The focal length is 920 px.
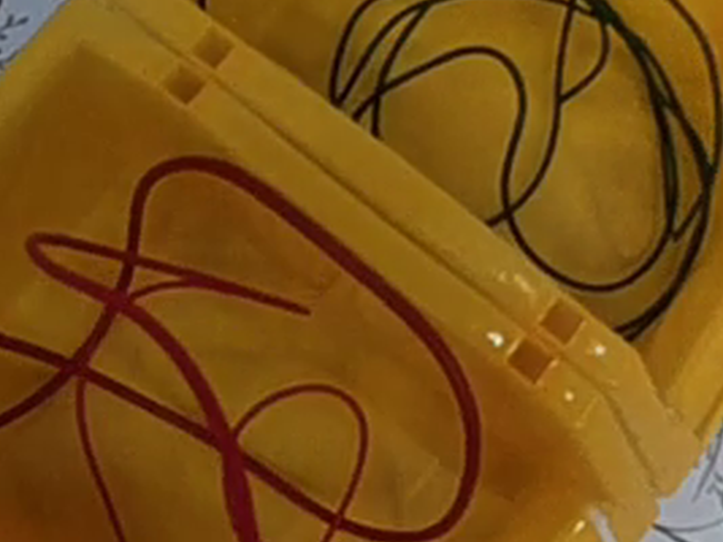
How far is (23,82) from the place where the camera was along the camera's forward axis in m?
0.181

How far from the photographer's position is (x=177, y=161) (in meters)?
0.200

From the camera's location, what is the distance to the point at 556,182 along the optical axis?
261 millimetres

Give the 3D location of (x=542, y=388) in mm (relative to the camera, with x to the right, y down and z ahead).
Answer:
(35, 22, 175)

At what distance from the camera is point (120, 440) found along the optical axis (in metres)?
0.242

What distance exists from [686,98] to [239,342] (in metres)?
0.150

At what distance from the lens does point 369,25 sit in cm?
26.8

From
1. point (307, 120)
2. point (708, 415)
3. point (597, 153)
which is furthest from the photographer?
point (597, 153)

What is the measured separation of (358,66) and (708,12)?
98mm

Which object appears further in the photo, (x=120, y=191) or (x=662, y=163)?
(x=662, y=163)

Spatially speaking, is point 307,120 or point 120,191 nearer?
point 307,120

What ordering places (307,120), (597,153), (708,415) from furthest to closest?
(597,153), (708,415), (307,120)

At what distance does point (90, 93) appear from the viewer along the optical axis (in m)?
0.197

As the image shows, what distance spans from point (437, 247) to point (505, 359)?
0.98 inches

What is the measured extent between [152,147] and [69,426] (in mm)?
87

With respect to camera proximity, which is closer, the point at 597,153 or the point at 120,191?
the point at 120,191

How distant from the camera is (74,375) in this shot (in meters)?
0.244

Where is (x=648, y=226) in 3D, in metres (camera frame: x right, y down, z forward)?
(0.084, -0.013, 0.260)

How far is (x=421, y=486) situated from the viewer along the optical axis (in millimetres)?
244

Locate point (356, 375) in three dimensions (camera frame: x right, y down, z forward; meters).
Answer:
(-0.001, 0.028, 0.248)

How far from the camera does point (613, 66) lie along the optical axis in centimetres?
26.8

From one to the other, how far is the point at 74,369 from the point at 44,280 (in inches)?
1.05

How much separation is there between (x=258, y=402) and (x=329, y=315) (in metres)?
0.030
